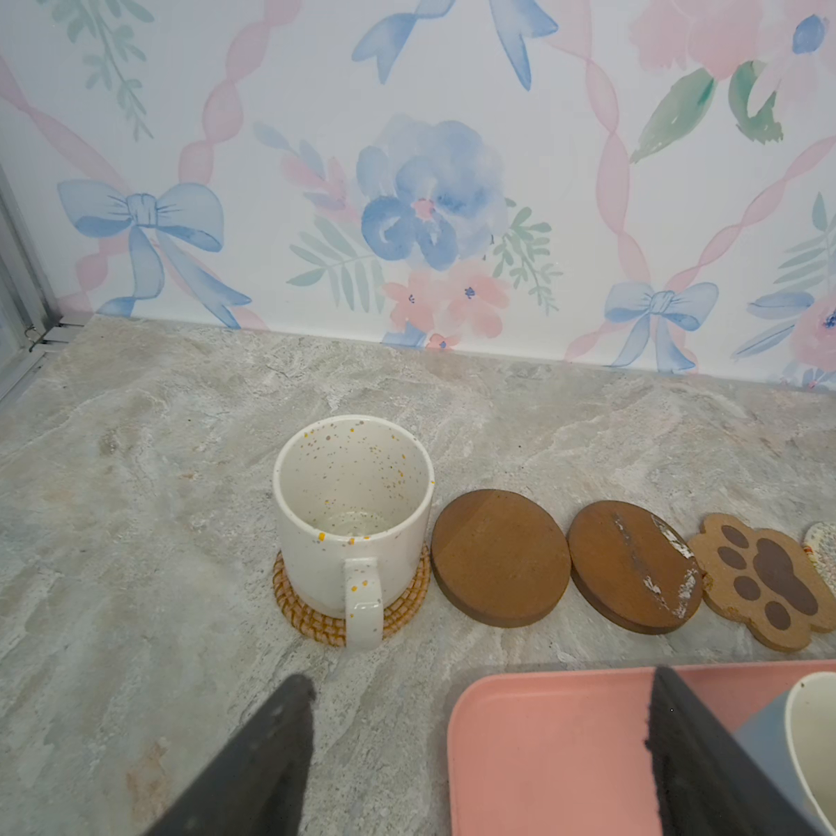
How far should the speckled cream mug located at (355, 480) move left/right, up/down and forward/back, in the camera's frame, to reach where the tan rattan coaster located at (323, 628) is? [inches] Left 0.5 in, down 3.3 in and back 1.2 in
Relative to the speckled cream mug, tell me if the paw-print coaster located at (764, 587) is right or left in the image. Right
